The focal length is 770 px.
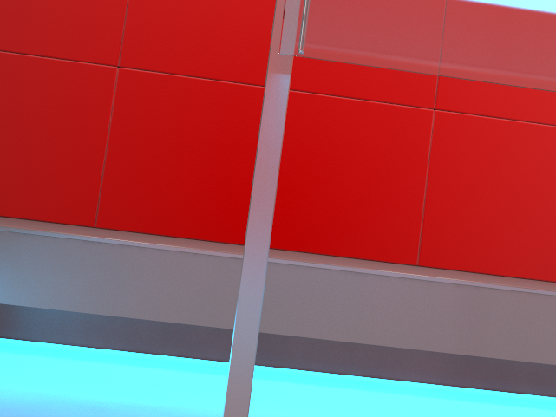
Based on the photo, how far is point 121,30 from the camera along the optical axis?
2.39 m

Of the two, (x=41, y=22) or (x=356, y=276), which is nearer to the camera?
(x=356, y=276)

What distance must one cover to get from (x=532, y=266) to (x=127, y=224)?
50.0 inches

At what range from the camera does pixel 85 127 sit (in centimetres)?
238

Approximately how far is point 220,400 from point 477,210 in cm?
130

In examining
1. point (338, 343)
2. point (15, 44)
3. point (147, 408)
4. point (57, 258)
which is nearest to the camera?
point (147, 408)

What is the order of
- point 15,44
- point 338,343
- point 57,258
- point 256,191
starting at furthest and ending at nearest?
point 15,44 → point 338,343 → point 57,258 → point 256,191

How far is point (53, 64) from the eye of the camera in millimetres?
2387

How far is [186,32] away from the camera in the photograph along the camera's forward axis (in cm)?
240

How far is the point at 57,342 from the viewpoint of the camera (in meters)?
1.77

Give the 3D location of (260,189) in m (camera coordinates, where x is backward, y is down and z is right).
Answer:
(-0.77, -0.02, -0.02)

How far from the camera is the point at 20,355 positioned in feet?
5.24

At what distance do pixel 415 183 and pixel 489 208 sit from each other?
249 mm

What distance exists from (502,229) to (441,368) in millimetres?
764

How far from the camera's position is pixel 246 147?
94.3 inches

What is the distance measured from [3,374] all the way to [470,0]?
118 cm

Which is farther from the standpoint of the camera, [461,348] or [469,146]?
[469,146]

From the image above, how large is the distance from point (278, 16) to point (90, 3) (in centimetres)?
178

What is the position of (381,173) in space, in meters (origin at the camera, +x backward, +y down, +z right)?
(-2.40, -0.11, 0.32)

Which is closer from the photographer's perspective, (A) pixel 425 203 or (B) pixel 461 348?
(B) pixel 461 348

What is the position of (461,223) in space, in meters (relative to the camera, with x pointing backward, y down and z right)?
(-2.41, 0.05, 0.58)

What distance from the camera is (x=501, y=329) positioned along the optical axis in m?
1.60

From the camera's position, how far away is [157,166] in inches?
93.9
